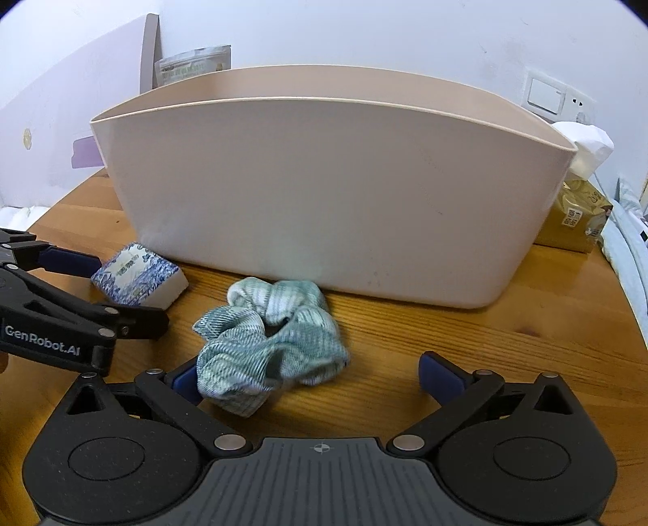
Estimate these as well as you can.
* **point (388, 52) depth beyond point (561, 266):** 20.5 centimeters.
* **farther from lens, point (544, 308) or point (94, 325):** Point (544, 308).
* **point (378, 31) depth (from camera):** 39.4 centimeters.
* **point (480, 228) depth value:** 12.3 centimeters.
